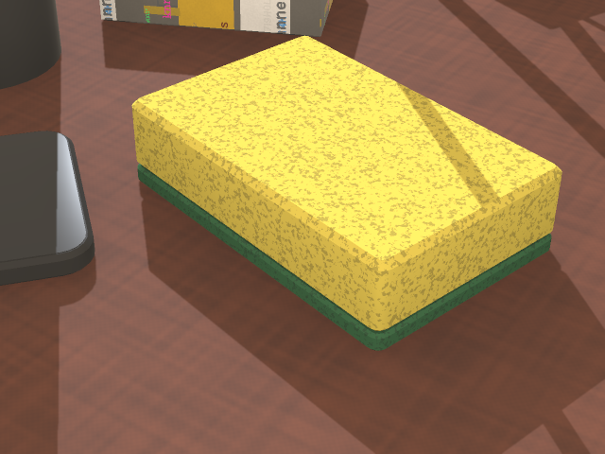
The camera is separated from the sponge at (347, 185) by 0.32 m.
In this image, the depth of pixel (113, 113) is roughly 0.42 m.
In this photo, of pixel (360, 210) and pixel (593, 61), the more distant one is pixel (593, 61).
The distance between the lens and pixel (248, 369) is 0.31 m.
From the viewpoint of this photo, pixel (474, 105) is 0.42 m away.
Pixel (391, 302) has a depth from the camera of 0.30 m.
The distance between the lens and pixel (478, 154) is 0.34 m.
